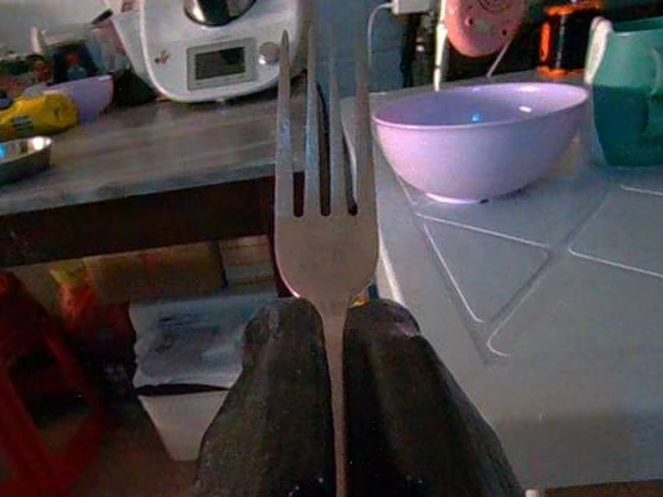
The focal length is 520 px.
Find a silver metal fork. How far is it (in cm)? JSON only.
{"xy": [328, 257], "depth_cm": 11.0}
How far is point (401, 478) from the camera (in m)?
0.060
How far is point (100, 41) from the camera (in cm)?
110.3
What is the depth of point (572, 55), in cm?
70.6
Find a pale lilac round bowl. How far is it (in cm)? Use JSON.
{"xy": [481, 135], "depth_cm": 30.8}
